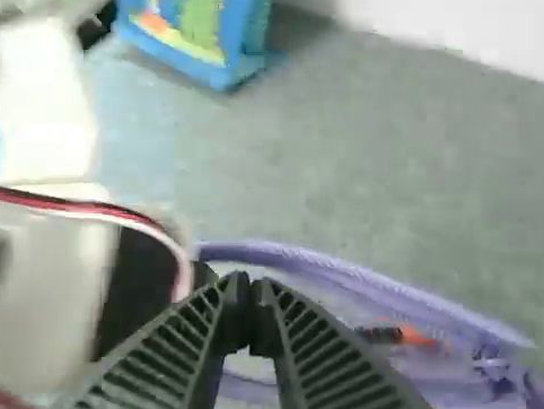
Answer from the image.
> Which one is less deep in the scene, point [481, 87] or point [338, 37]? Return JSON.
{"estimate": "point [481, 87]"}
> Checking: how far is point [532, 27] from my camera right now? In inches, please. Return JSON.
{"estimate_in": 16.4}
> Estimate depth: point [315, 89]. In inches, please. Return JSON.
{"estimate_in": 19.2}
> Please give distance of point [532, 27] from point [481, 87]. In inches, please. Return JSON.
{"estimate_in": 2.4}
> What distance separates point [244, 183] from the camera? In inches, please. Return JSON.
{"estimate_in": 17.1}
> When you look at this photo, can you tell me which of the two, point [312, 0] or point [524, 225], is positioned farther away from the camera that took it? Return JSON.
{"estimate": "point [312, 0]"}
